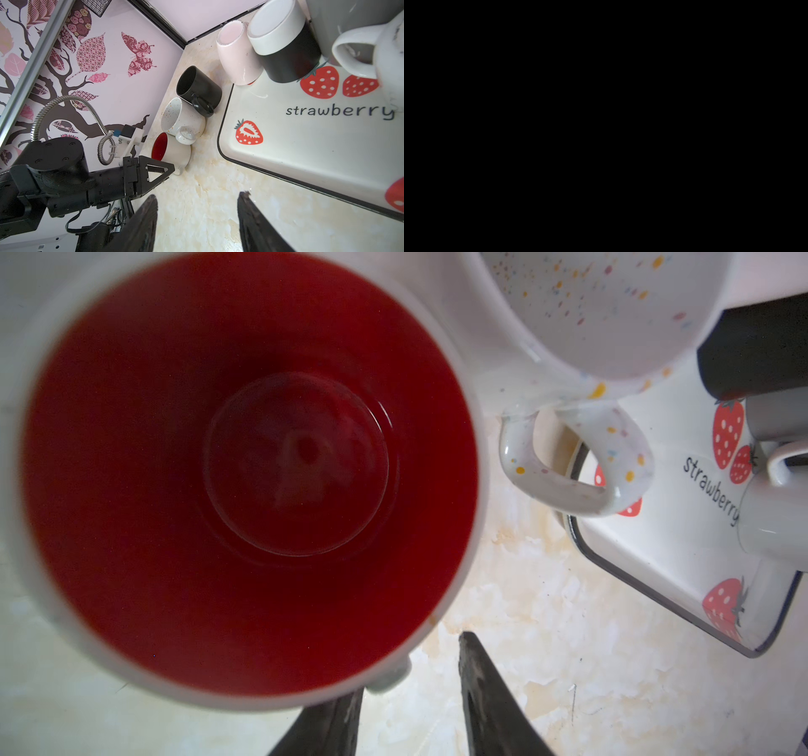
**left or right to line up w/ the mug @ 249,471?**
Horizontally, the mug @ 249,471 is offset from the gripper to the left.

**How far is it, along the gripper's heading, from the fingertips to the mug @ 249,471 (centimeters)?**
The mug @ 249,471 lies ahead of the gripper tips, along the gripper axis, by 4.8 cm.

**For alignment with the mug @ 249,471, how much vertical motion in the tool frame does the gripper need (centimeters)?**
For the arm to point straight at the mug @ 249,471, its up/down shift in the gripper's own frame is 4.3 cm up.

